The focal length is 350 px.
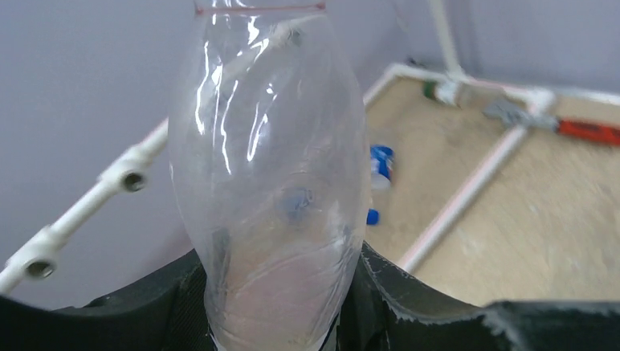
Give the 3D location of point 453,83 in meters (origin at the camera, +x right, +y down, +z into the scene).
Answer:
(0.308, -0.198, 0.743)

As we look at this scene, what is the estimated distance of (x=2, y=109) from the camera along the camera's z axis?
52.7 cm

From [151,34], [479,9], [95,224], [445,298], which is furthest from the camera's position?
[479,9]

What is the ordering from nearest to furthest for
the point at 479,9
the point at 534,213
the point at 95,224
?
the point at 534,213, the point at 95,224, the point at 479,9

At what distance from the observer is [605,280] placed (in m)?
0.455

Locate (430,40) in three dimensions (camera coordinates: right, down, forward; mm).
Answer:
(314, -351, 897)

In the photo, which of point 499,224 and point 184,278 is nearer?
point 184,278

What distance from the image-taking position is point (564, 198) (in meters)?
0.539

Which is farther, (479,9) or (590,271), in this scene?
(479,9)

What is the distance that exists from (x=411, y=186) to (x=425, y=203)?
5.2cm

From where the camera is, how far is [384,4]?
0.844m

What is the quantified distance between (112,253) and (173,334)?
754mm

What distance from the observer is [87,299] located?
2.340 ft

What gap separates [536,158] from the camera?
1.971 ft

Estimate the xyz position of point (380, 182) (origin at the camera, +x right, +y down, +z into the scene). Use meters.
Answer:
(0.146, 0.015, 0.727)

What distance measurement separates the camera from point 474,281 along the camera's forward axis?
1.740 ft

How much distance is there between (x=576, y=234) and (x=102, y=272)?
851mm

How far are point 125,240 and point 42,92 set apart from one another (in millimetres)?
320

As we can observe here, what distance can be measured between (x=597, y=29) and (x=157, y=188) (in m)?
0.857

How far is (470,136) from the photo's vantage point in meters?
0.694

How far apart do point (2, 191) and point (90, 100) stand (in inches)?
8.16

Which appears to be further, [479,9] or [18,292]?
[479,9]

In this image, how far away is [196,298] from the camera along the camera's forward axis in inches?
3.46
